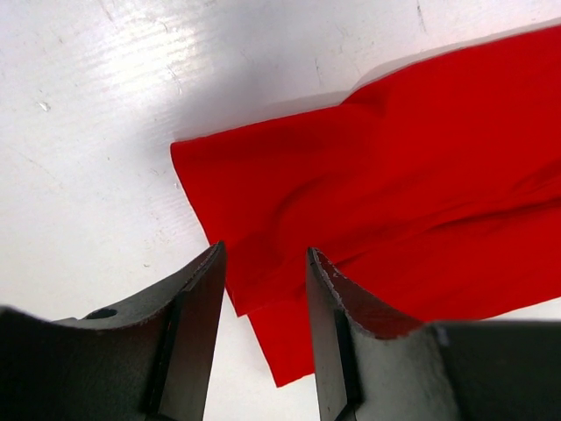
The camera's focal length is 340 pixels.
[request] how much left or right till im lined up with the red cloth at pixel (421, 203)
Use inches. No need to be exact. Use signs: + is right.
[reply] 4
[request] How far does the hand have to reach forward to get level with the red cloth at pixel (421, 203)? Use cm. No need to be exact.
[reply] 8
